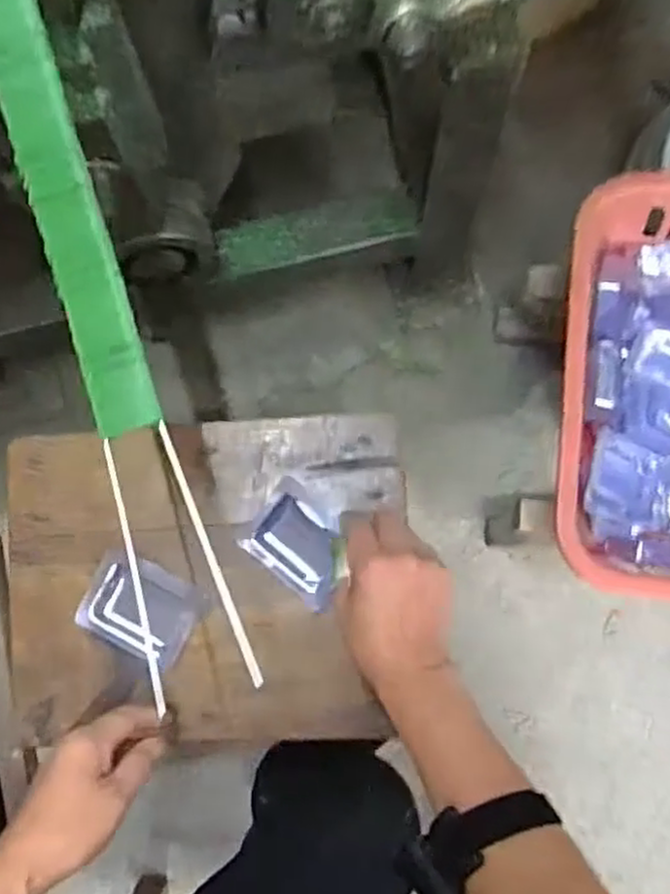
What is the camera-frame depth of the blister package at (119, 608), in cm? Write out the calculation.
Edges: (93, 582), (189, 637)
Actual span across the view ≈ 8.4 cm
Span in the image = √((189 − 93)² + (637 − 582)²) = 111 px
Focal length ≈ 740 px
Depth = focal length × actual span ÷ span in the image = 740 × 8.4 ÷ 111 = 56.0 cm
